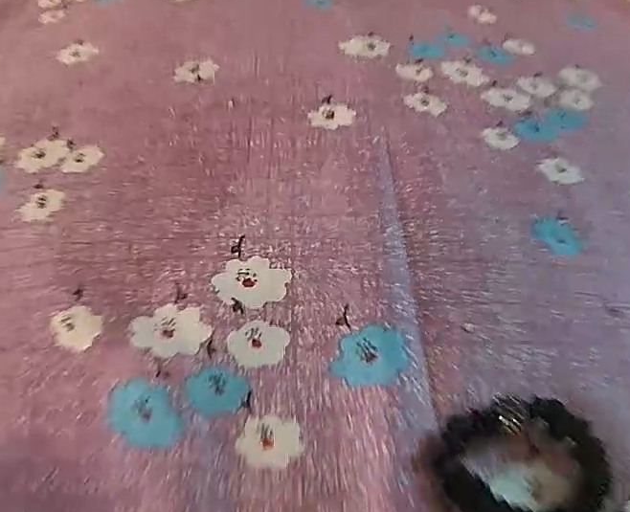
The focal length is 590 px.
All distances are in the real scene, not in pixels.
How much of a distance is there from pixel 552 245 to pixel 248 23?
219 millimetres

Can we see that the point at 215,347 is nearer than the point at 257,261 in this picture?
Yes

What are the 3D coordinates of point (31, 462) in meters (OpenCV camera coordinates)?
(-0.094, 0.060, 0.166)

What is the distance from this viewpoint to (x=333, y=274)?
0.710 feet

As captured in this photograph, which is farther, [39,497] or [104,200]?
[104,200]

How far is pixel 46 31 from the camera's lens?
0.334m

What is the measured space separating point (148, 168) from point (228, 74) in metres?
0.078

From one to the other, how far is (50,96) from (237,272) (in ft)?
0.543

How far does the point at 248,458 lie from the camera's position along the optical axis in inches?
6.73

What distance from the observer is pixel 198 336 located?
0.198 metres

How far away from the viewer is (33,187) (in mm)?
244

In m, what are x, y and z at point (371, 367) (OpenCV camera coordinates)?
(0.019, 0.037, 0.192)

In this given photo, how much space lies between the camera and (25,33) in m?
0.335

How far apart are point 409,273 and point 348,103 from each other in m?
0.107

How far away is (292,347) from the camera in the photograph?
0.646 ft

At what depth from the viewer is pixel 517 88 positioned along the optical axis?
307 millimetres

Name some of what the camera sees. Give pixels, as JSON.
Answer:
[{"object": "black bracelet", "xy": [525, 468]}]
